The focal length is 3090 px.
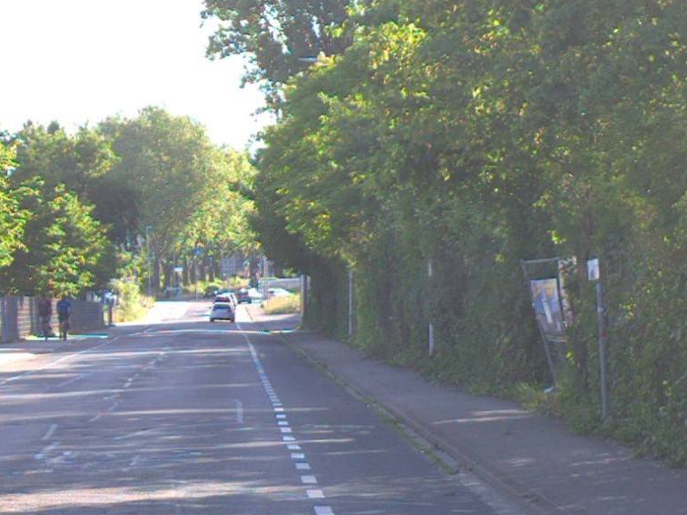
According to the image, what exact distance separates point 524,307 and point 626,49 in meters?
21.7

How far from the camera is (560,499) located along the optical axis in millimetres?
22492

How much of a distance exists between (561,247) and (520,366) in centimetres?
202

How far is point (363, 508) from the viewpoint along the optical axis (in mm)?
21227

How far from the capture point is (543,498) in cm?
2269

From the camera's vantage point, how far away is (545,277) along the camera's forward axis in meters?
44.9

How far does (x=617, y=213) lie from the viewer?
3543 cm

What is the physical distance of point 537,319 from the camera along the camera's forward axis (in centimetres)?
4467

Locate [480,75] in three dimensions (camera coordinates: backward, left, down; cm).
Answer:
(-3721, -164, -217)

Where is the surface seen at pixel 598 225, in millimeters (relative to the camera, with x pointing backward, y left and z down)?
(-36310, -2990, -380)

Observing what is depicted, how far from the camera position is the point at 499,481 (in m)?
24.9

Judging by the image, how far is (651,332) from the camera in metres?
31.3

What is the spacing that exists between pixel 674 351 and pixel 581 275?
10.4 metres

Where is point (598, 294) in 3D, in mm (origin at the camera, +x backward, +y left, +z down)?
(-36825, -3016, 435)

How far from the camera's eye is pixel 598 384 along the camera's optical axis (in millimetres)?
36870
